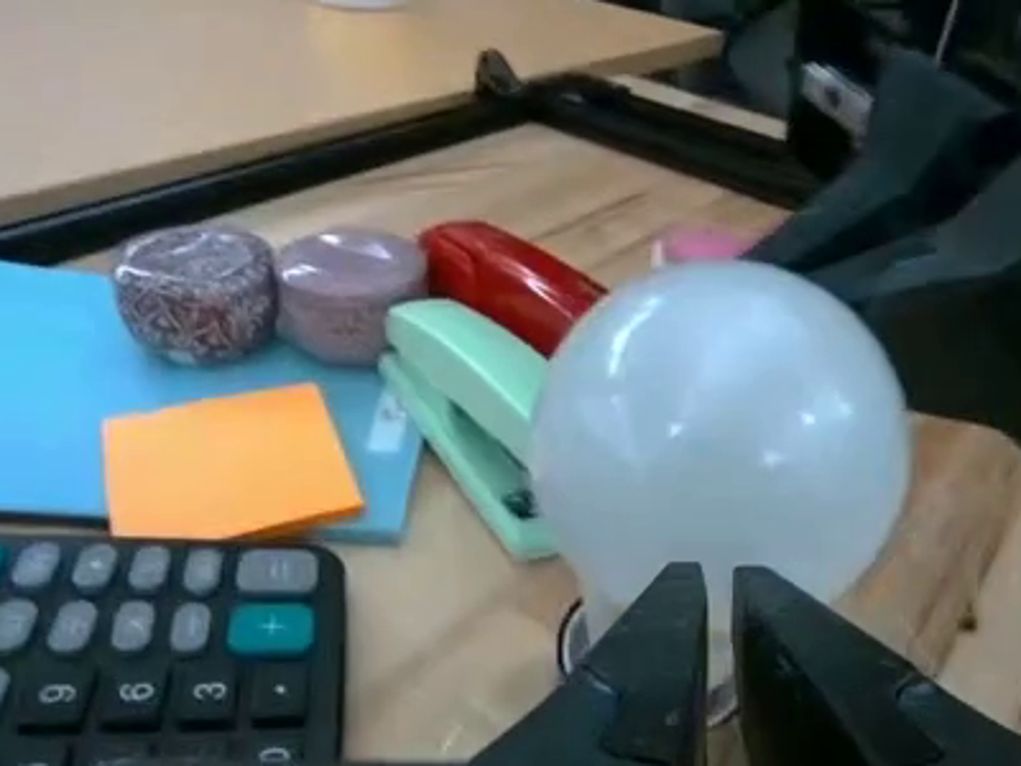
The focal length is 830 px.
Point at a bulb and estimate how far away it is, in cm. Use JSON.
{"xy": [721, 427], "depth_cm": 12.0}
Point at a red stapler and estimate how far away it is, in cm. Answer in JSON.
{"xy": [493, 271], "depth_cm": 33.0}
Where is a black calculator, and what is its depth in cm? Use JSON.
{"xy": [16, 662], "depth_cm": 19.8}
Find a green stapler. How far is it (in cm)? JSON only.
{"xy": [465, 374], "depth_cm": 28.6}
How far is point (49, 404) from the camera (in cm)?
30.5
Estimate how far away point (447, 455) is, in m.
0.302
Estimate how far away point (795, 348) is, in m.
0.125
